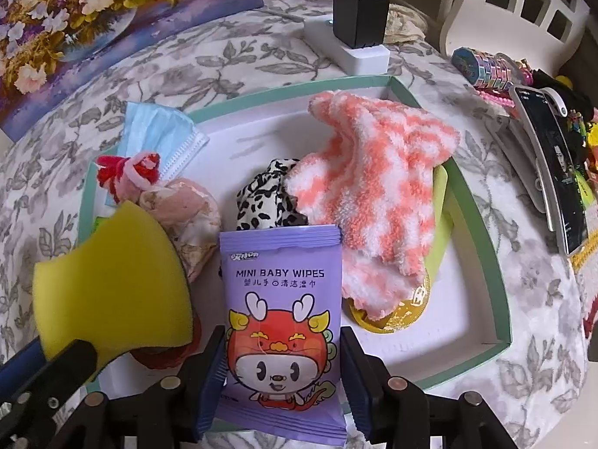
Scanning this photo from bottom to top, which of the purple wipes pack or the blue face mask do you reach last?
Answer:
the blue face mask
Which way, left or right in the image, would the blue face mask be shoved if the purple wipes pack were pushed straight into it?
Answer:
left
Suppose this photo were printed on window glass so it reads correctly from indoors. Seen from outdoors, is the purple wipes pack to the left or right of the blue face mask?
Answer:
left
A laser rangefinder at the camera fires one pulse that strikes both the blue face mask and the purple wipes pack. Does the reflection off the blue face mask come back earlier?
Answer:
no
